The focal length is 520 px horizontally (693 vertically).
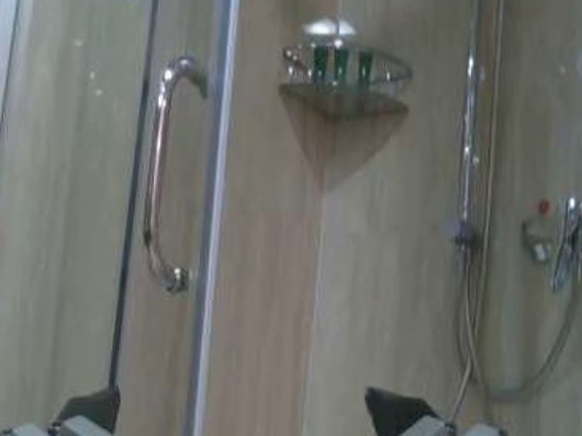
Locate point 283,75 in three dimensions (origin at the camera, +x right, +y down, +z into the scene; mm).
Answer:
(-26, -252, 1231)

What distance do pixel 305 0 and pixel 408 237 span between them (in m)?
0.501

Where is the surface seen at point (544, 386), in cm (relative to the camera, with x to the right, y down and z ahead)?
(44.4, 22.6, 98.6)

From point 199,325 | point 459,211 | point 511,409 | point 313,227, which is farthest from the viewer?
point 313,227

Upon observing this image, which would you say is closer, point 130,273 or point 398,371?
point 130,273

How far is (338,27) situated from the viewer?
1.393m

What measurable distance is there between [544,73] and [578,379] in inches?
17.11

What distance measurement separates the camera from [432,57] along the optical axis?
122.8 cm

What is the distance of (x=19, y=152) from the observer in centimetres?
70.9

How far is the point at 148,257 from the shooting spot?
0.433m

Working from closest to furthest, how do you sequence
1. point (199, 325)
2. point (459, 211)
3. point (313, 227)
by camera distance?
point (199, 325), point (459, 211), point (313, 227)

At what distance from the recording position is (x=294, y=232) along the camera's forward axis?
125.9 cm

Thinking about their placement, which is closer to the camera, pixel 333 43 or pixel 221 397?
pixel 221 397

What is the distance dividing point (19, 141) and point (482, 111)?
893mm

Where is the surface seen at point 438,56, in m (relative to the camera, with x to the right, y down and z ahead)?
(0.320, -0.270, 1.218)

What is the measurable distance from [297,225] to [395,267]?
240 mm

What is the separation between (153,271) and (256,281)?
2.390 feet

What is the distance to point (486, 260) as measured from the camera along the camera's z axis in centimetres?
108.0

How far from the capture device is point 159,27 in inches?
18.84

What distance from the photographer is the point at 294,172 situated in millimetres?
1262

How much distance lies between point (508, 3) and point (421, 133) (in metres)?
0.254

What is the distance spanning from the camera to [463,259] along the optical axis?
1.091 meters

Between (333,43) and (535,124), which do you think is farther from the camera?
(333,43)
